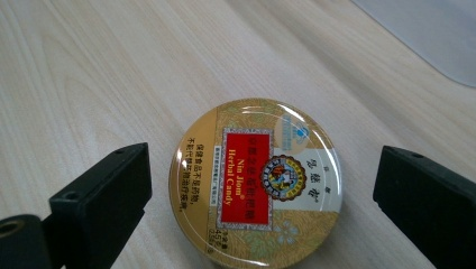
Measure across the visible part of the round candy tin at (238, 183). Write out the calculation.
Real span ≈ 6.8 cm
Opposite edges: (170, 183), (340, 183)
Apparent span = 340 − 170 = 170 px
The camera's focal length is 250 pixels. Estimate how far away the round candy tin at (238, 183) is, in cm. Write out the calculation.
Distance = focal length × real span / apparent span = 250 × 6.8 / 170 = 10.0 cm
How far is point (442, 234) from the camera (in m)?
0.06
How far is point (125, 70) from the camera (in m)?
0.15
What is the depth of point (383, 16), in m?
0.15
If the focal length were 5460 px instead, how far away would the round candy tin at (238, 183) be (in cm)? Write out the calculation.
Distance = focal length × real span / apparent span = 5460 × 6.8 / 170 = 218.4 cm
